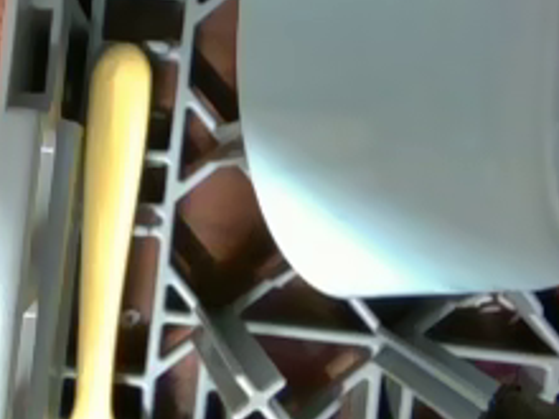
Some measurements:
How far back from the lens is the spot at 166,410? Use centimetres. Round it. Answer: 25 cm
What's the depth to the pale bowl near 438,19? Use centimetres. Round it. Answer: 15 cm
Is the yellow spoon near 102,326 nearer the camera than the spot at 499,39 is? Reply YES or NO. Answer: NO
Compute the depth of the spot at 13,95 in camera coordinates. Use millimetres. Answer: 157 mm
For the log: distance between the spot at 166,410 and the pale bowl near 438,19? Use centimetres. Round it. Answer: 15 cm
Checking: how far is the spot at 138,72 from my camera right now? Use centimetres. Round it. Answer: 23 cm
